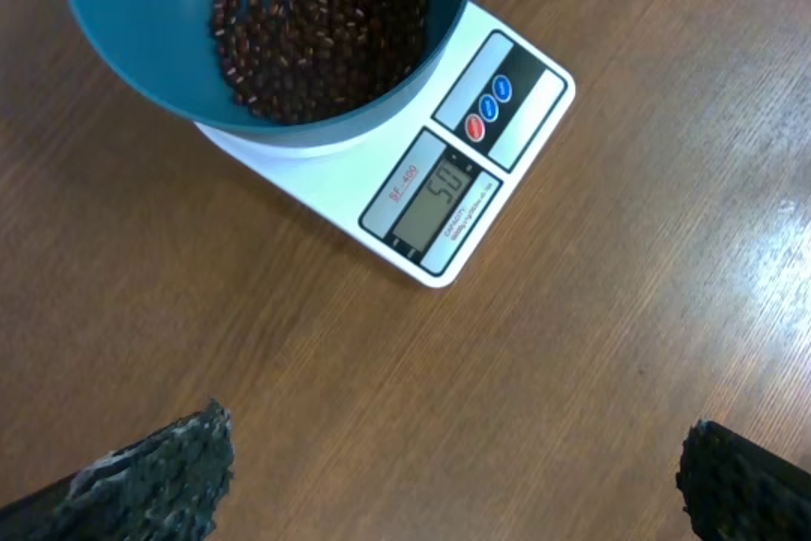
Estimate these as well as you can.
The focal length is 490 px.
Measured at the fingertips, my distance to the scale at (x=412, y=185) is 200 millimeters.
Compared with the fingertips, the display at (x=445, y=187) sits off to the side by 11 millimeters left.
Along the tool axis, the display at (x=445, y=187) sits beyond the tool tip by 201 millimeters.
